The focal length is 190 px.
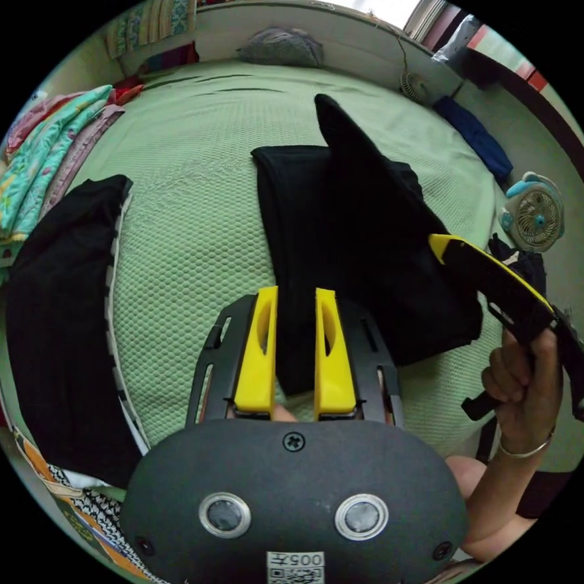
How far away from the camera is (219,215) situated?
19.8cm

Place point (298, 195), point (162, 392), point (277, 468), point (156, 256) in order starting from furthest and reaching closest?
point (298, 195) → point (156, 256) → point (162, 392) → point (277, 468)

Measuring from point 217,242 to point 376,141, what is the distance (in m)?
0.41

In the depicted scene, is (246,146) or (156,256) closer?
(156,256)

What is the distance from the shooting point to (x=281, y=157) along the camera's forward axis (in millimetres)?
217

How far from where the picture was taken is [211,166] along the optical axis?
0.22 metres

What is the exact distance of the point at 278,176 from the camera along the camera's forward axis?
0.676ft

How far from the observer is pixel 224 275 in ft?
0.60

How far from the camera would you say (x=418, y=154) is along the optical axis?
330 mm

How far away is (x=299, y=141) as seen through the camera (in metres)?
0.26

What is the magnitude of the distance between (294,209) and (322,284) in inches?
3.54

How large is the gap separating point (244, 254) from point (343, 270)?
0.354 ft

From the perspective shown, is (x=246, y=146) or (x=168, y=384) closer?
(x=168, y=384)

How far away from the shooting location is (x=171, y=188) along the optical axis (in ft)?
0.66

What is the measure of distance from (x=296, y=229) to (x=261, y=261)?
0.170 feet

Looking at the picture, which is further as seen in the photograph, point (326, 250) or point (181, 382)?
point (326, 250)

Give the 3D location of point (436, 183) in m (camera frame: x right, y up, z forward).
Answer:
(0.322, 0.252, 0.300)

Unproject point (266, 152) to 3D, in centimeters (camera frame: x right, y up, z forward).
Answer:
(-3.8, 19.7, 22.1)

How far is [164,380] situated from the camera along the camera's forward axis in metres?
0.15

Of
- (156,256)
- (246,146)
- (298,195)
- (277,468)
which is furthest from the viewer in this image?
(246,146)

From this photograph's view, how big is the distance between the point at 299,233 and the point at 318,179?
90mm

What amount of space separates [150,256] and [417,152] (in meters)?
0.60

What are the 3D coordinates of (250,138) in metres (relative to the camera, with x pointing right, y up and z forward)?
(-0.072, 0.257, 0.248)
